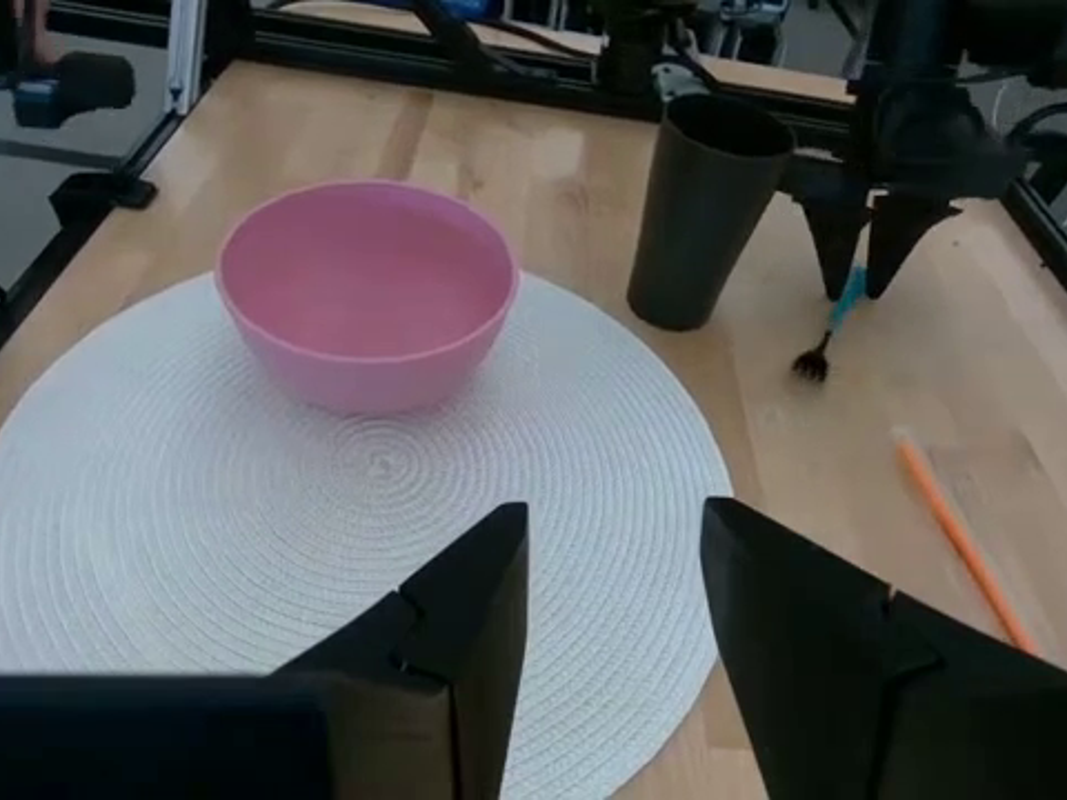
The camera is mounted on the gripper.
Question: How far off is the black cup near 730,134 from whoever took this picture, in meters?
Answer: 0.433

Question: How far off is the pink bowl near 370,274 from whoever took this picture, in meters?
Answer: 0.425

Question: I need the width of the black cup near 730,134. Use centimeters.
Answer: 6.6

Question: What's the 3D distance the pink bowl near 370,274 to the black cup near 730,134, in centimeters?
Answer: 23.3

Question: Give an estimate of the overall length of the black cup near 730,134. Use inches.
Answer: 5.6

